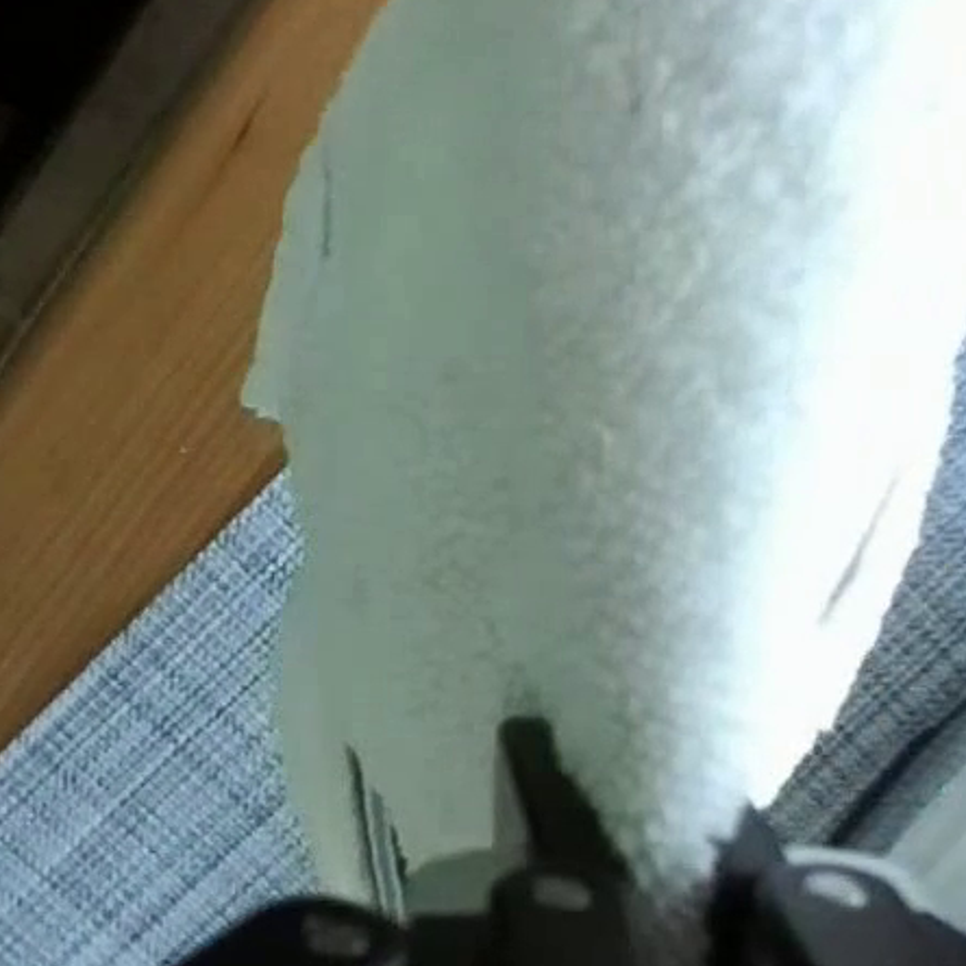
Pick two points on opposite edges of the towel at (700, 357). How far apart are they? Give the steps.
Real size ≈ 7.9 cm
Edges: (283, 235), (945, 429)
Apparent size = √((945 − 283)² + (429 − 235)²) = 690 px
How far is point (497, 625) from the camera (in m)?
0.179
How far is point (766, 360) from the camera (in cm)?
15.9
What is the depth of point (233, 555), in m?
0.429
